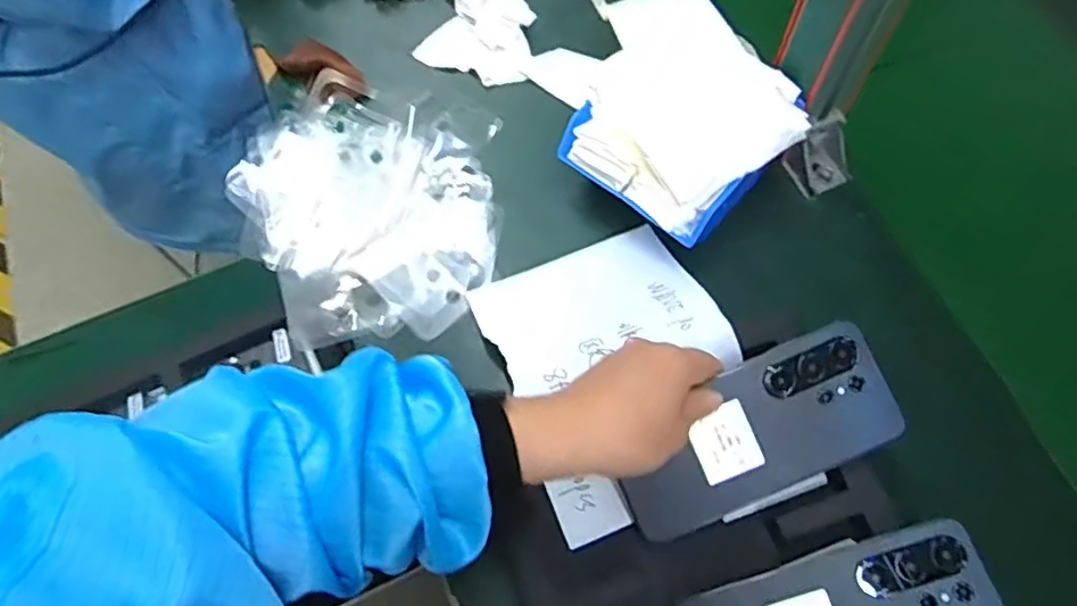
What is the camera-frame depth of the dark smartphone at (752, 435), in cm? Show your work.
Edge pixels: (622, 493), (882, 372)
Physical size across the line of sight ≈ 17.2 cm
Size in pixels = √((882 - 622)² + (493 - 372)²) = 287 px
Focal length ≈ 660 px
Depth = focal length · physical size / size in pixels = 660 · 17.2 / 287 = 39.6 cm
